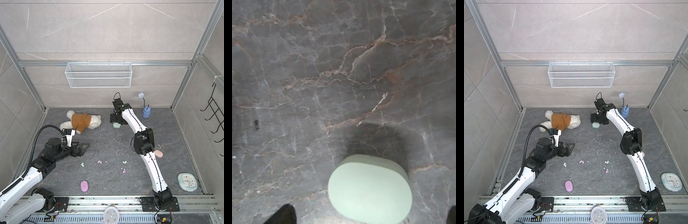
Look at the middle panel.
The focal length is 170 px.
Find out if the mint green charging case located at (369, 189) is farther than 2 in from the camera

Yes.

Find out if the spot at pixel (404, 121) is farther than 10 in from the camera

No.

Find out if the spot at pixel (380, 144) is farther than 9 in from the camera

No.

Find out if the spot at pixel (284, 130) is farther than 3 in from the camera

Yes.

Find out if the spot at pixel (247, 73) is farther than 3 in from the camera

Yes.

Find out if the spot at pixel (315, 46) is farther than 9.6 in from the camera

No.

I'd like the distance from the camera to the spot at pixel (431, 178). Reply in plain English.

4.9 in from the camera.

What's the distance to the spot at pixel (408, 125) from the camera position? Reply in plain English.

I'd estimate 5.0 in.

